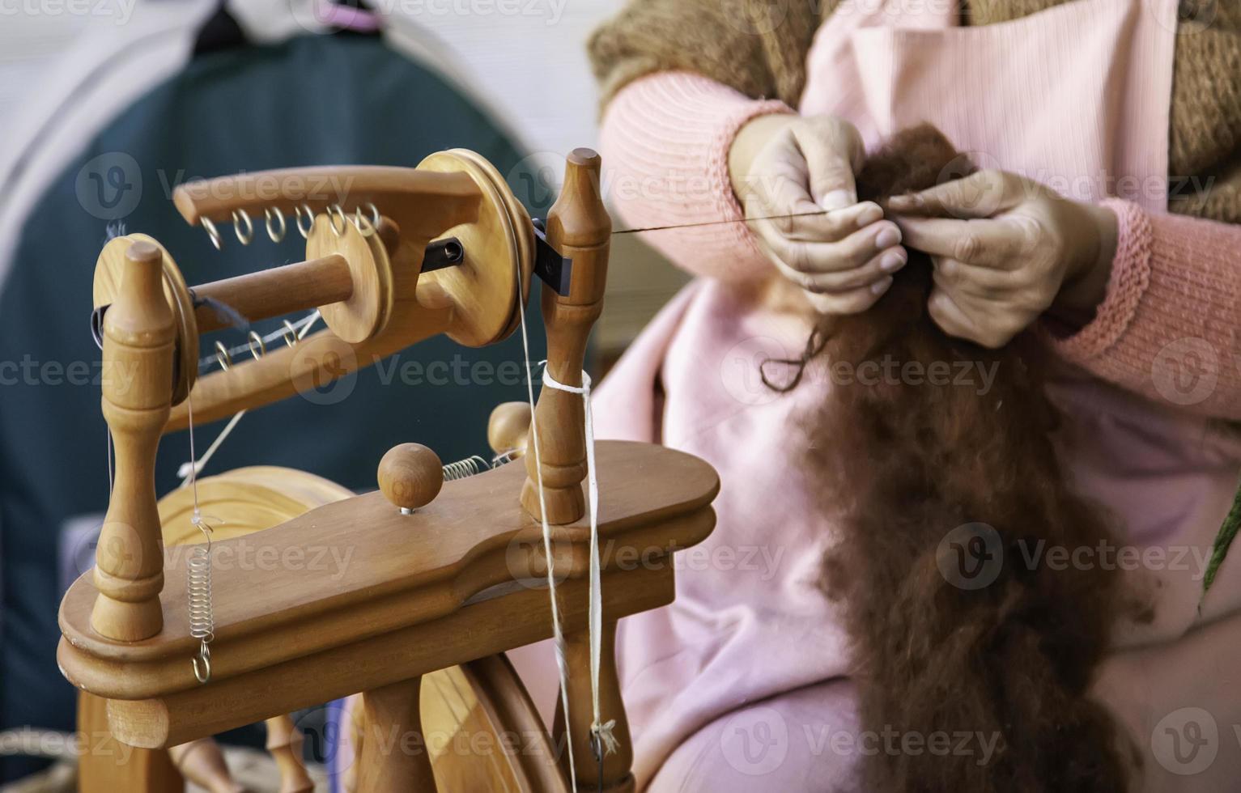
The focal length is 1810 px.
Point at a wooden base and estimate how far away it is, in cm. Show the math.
Position in the image: (384, 595)
Edge pixels: (77, 685), (712, 497)
Size in pixels = √((712 − 77)² + (685 − 497)²) = 662 px
Real size ≈ 28.7 cm
Depth = focal length × real size ÷ size in pixels = 1810 × 28.7 ÷ 662 = 78.5 cm
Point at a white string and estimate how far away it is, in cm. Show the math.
Position in the image: (596, 566)
Edge pixels: (584, 372), (607, 752)
Size in pixels = √((607 − 584)² + (752 − 372)²) = 381 px
Real size ≈ 17.4 cm
Depth = focal length × real size ÷ size in pixels = 1810 × 17.4 ÷ 381 = 82.7 cm
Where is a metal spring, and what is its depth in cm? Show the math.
Position in the image: (201, 604)
Edge pixels: (199, 523), (202, 681)
Size in pixels = √((202 − 199)² + (681 − 523)²) = 158 px
Real size ≈ 6.5 cm
Depth = focal length × real size ÷ size in pixels = 1810 × 6.5 ÷ 158 = 74.5 cm
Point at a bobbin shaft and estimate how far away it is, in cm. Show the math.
Position in the image: (277, 290)
Edge pixels: (195, 309), (350, 274)
Size in pixels = √((350 − 195)² + (309 − 274)²) = 159 px
Real size ≈ 6.5 cm
Depth = focal length × real size ÷ size in pixels = 1810 × 6.5 ÷ 159 = 74.0 cm
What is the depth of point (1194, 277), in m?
0.99
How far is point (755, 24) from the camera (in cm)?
117.5
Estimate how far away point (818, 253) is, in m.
0.97
